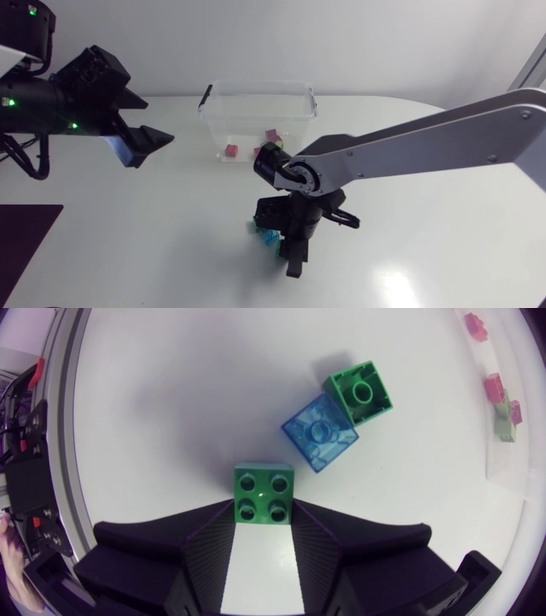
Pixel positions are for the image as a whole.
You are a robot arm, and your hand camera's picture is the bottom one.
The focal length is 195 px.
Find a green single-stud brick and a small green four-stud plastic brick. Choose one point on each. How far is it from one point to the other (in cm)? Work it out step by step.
Green single-stud brick: pixel (362, 392), depth ≈ 10.2 cm
Small green four-stud plastic brick: pixel (265, 489), depth ≈ 9.4 cm
Offset across the image ≈ 8.0 cm
Depth offset = 10.2 − 9.4 = 0.8 cm
Straight-line distance = √(offset across the image² + depth offset²) = √(8.0² + 0.8²) = 8.0 cm
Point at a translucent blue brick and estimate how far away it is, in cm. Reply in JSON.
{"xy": [320, 432], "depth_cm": 10.2}
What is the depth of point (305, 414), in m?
0.102
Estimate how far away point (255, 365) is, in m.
0.120
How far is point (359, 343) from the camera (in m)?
0.115
